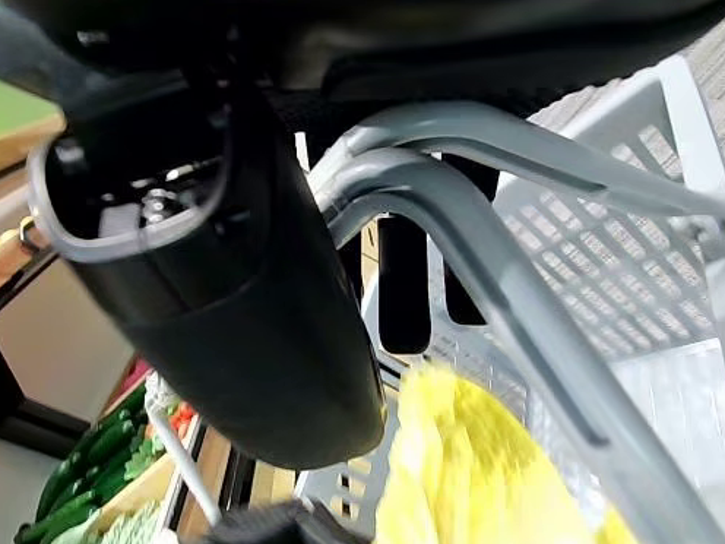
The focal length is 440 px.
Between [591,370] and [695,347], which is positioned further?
[695,347]

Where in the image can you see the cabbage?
(484, 522)

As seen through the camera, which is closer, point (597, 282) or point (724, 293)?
point (724, 293)

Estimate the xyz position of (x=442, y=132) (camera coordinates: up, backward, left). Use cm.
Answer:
(2.2, -6.9, -1.3)

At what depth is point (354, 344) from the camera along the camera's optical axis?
72mm

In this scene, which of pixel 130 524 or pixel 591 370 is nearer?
pixel 591 370

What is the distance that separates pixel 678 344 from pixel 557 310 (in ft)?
1.127

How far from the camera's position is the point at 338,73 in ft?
0.177

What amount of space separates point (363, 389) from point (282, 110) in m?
0.047

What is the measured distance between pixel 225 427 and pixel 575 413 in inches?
2.30

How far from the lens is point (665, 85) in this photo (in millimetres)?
223

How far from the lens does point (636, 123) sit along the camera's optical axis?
9.66 inches

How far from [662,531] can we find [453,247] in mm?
60

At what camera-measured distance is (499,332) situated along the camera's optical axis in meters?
0.075

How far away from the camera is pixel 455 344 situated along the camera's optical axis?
38.3 centimetres

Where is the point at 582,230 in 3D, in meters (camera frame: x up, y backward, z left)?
(0.029, -0.300, -0.151)

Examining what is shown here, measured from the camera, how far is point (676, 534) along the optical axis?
0.245ft

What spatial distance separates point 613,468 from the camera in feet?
0.240
